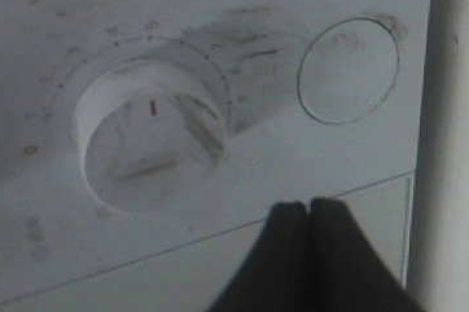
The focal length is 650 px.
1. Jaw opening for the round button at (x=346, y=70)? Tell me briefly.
Maybe 1.4 in.
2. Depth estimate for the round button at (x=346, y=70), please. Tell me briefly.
7.8 in.
